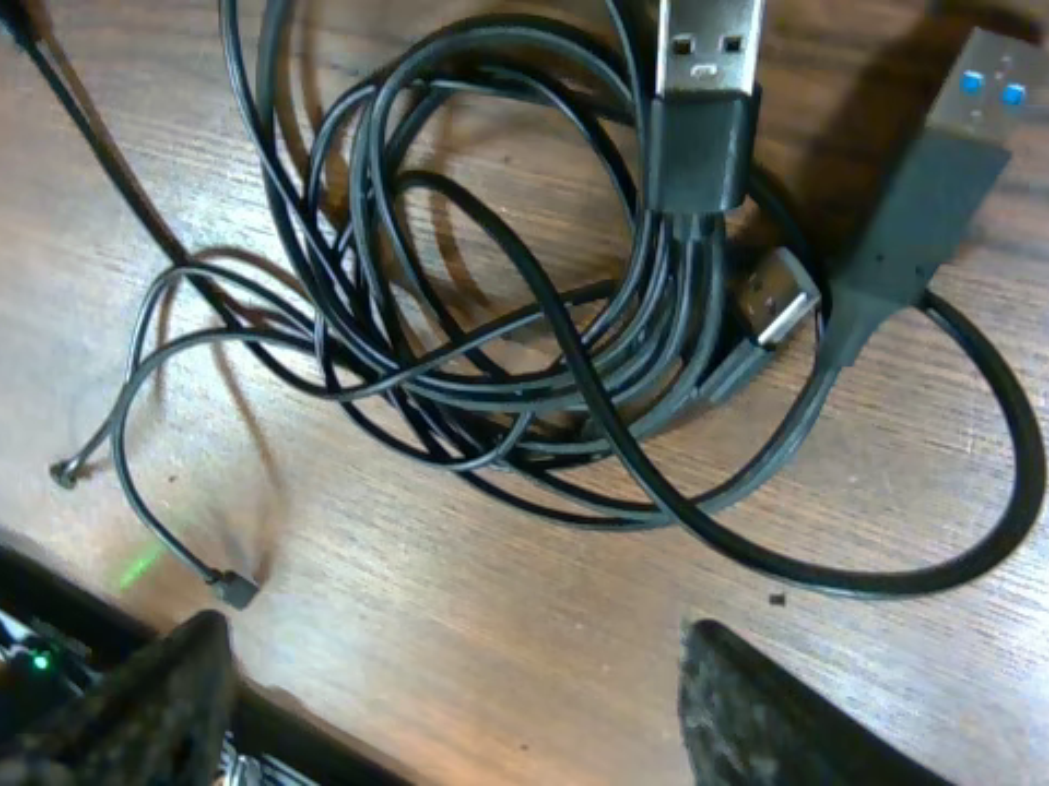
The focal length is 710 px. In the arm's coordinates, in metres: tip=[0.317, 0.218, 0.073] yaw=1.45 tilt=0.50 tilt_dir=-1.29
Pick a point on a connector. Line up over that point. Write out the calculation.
Connector: pixel (704, 105)
Spot straight below the gripper: (618, 385)
Offset right in the image ~ 0.009 m
Offset up in the image ~ 0.059 m
Image right, in the arm's axes = (cos(yaw), sin(yaw)) = (cos(1.45), sin(1.45)) = (0.121, 0.993)
Image up, in the arm's axes = (-sin(yaw), cos(yaw)) = (-0.993, 0.121)
Move = offset right * image right + offset up * image up = 0.009 * (0.121, 0.993) + 0.059 * (-0.993, 0.121) = (-0.057, 0.016) m
Target = tip + move = (0.317, 0.218) + (-0.057, 0.016) = (0.260, 0.234) m
Distance to move = sqrt((-0.057)**2 + 0.016**2) = 0.059 m
Already lined up (within 0.02 m)? 0.059 >= 0.02, so no
